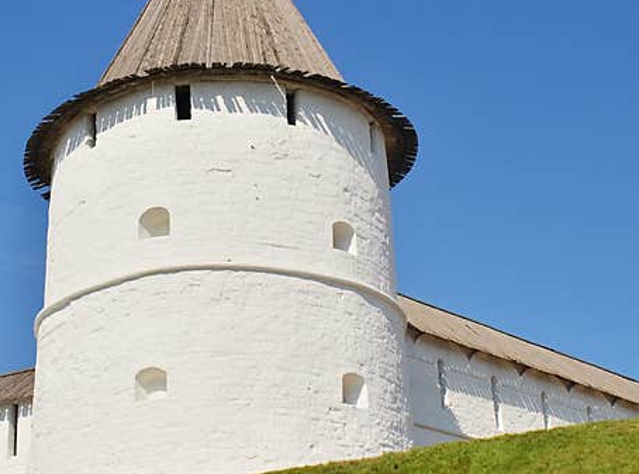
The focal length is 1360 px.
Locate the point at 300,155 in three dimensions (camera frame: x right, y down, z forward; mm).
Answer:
(-339, -1442, 24127)

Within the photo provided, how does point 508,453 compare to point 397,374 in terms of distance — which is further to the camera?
point 397,374

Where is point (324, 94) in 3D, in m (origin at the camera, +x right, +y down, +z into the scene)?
(0.09, -2.60, 25.01)

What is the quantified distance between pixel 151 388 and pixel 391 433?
4151 mm

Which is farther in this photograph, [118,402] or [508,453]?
[118,402]

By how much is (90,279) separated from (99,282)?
26 centimetres

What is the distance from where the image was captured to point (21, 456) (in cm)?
2632

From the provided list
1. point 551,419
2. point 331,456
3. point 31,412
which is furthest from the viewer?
point 551,419

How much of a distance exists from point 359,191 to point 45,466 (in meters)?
7.40

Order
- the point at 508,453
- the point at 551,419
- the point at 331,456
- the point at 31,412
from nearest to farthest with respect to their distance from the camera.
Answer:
1. the point at 508,453
2. the point at 331,456
3. the point at 31,412
4. the point at 551,419

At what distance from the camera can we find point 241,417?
21.7 metres

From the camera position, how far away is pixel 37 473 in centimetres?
2294

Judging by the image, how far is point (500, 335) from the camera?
1377 inches

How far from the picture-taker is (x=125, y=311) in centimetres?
2280

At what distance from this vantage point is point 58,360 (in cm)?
2348

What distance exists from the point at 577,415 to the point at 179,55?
14.9m

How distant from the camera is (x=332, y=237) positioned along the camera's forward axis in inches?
946

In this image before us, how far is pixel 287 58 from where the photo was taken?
25.1 meters

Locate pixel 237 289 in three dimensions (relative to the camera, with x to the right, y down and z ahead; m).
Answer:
(-1.37, 0.87, 22.67)

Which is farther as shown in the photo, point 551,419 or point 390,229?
point 551,419

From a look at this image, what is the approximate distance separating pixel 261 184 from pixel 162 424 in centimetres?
461

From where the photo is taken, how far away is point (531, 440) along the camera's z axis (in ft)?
62.1

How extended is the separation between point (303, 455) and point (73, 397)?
409 centimetres
